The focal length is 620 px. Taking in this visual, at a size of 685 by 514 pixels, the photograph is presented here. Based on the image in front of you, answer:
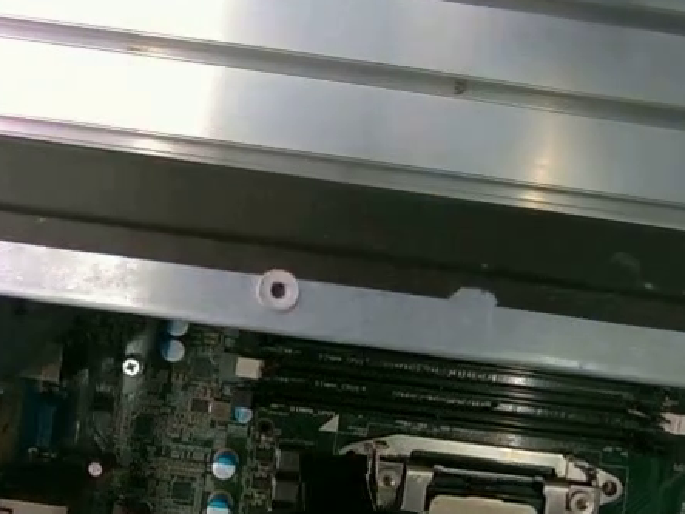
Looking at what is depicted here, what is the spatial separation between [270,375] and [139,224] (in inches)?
5.99

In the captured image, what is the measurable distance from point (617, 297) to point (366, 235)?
31mm

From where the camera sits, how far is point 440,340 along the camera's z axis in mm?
73

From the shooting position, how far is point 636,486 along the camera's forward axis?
0.230m

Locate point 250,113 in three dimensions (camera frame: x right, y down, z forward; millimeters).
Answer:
(-37, -57, 240)

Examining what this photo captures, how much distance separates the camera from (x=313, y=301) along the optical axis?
0.235 ft

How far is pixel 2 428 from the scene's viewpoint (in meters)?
0.186

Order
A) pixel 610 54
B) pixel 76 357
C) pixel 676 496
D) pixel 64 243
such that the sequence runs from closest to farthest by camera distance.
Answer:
pixel 64 243
pixel 76 357
pixel 676 496
pixel 610 54

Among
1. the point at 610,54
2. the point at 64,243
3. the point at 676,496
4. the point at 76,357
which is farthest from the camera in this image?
the point at 610,54

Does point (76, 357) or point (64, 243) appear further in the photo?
point (76, 357)

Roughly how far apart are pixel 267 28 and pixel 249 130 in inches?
1.70

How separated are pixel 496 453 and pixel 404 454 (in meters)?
0.033

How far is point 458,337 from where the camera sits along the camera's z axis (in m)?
0.073

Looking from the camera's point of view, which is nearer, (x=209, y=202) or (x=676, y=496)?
(x=209, y=202)

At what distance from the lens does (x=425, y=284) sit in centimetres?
7.3

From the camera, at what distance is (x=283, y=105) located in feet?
0.796

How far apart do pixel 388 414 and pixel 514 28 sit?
0.534 feet

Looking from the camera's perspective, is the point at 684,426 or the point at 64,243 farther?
the point at 684,426

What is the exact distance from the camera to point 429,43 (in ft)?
0.823

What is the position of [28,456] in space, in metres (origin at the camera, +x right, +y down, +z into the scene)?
(-0.107, 0.068, 0.202)

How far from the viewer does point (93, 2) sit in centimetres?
23.7

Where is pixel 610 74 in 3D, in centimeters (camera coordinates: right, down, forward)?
(11.0, -7.5, 25.8)

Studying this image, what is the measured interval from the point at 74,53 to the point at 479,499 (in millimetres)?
227
